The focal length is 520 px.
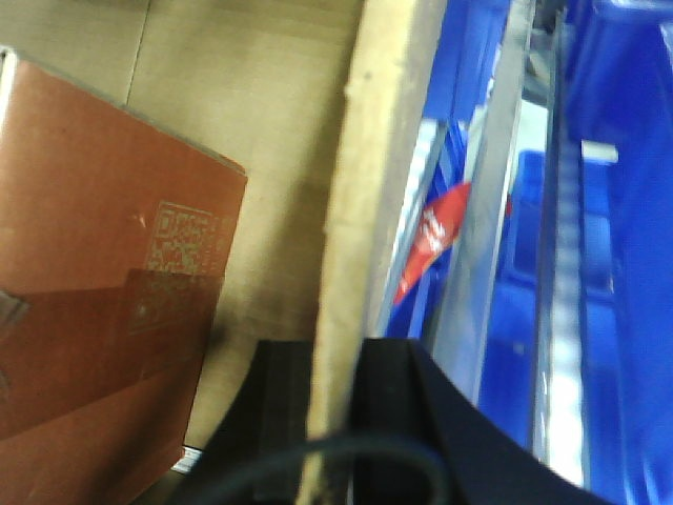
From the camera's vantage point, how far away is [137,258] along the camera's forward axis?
0.641 feet

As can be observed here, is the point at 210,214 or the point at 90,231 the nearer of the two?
the point at 90,231

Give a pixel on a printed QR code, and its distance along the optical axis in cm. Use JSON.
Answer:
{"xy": [168, 238], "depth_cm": 21.5}

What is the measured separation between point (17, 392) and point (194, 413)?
0.125 meters

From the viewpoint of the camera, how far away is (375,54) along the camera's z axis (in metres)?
0.082

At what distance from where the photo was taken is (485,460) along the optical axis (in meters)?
0.071

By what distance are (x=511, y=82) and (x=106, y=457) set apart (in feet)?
1.768

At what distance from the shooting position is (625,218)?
0.485m

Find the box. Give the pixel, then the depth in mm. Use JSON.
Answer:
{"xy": [373, 146], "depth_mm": 81}

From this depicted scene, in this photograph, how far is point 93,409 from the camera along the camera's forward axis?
0.192 meters

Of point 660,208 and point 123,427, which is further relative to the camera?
point 660,208

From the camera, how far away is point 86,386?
0.185 m

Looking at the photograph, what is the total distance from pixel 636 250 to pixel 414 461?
1.434 feet

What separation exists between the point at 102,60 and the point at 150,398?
0.183m

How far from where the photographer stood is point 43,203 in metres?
0.143

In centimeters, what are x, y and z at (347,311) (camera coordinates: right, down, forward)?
(0.2, 1.2, 8.3)

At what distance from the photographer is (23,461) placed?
16.3 centimetres

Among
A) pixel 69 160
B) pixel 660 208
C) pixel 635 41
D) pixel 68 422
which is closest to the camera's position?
pixel 69 160

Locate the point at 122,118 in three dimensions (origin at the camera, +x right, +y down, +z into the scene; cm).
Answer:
(-6.9, -3.8, 17.0)
